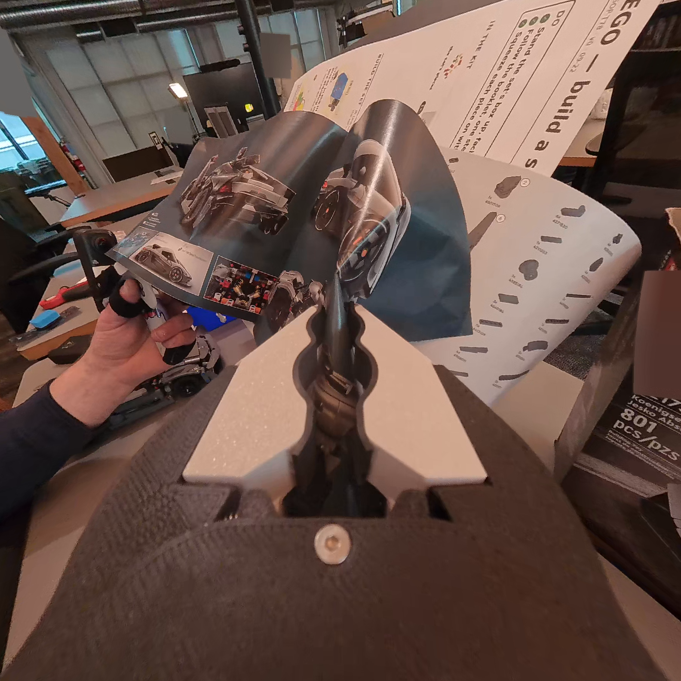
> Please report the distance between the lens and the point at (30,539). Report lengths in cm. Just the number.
37.5
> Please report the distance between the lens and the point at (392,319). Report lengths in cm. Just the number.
16.7
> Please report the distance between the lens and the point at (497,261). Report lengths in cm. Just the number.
16.9
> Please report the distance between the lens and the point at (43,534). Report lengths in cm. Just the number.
37.7
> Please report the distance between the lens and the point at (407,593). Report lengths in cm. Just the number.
4.5
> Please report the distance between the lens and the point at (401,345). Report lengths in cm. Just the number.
10.4
